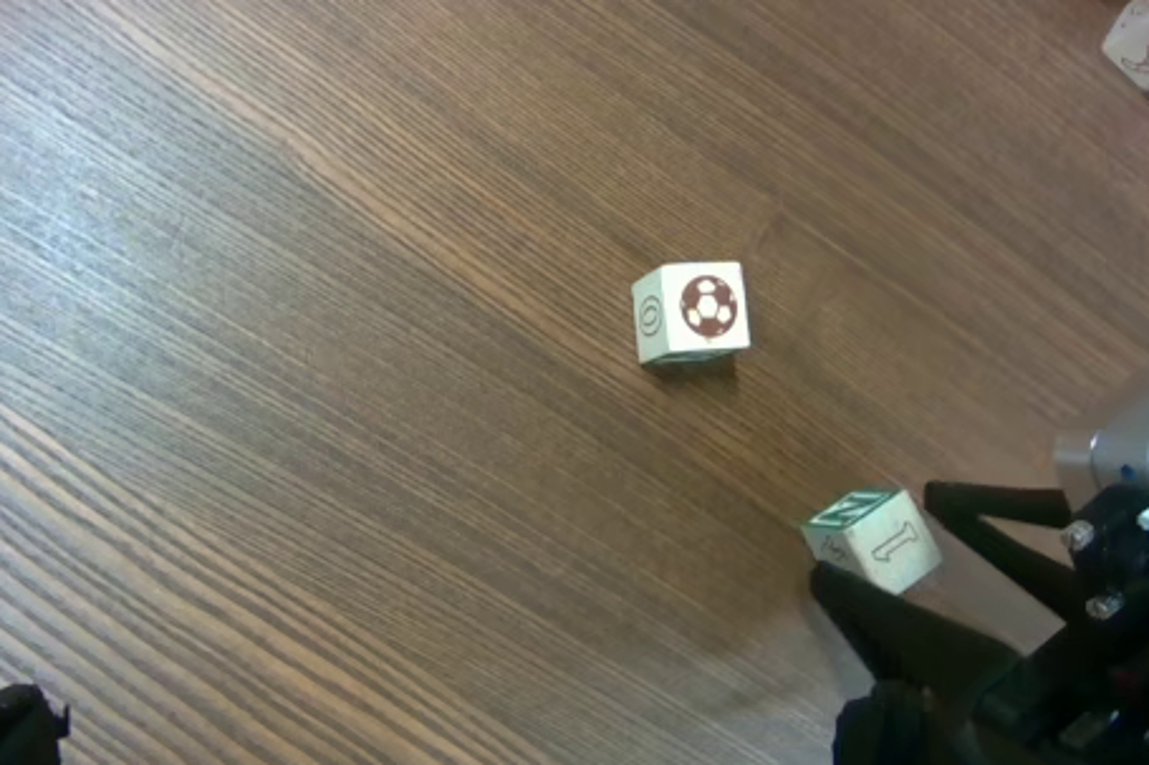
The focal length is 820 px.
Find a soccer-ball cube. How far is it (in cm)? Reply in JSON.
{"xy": [693, 326], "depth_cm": 27.7}
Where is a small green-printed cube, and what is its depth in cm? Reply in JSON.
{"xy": [867, 536], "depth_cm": 28.5}
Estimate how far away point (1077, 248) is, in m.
0.345
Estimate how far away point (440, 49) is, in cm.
30.0
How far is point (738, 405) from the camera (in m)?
0.311
